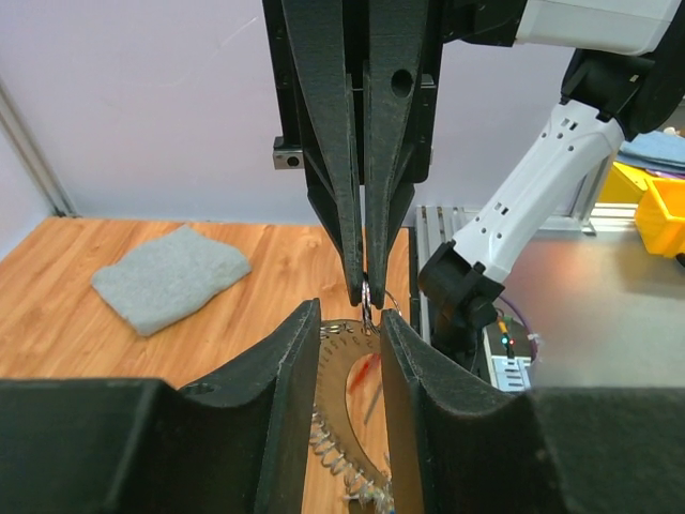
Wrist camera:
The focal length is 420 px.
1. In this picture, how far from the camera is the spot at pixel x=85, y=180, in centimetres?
82 cm.
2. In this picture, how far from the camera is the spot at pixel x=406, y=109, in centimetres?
15 cm.
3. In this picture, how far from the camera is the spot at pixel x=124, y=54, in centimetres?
65 cm.
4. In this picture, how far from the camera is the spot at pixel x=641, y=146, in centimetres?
112 cm.
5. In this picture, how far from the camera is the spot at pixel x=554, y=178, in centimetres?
41 cm.
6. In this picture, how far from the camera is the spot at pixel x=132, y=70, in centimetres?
67 cm.
